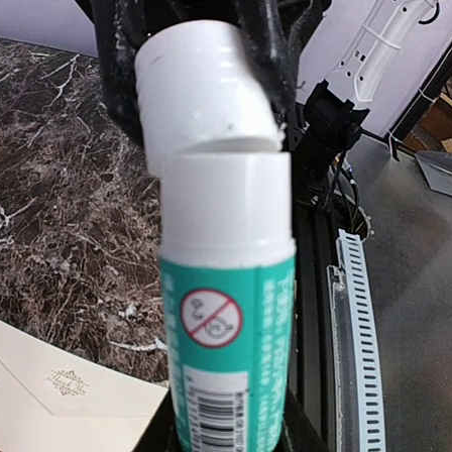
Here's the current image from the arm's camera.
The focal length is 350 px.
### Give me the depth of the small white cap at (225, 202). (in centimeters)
It's 4.9 cm away.

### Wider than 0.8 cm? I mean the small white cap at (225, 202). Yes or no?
yes

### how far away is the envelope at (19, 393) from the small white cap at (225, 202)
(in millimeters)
Approximately 293 mm.

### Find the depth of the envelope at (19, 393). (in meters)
About 0.231 m from the camera.

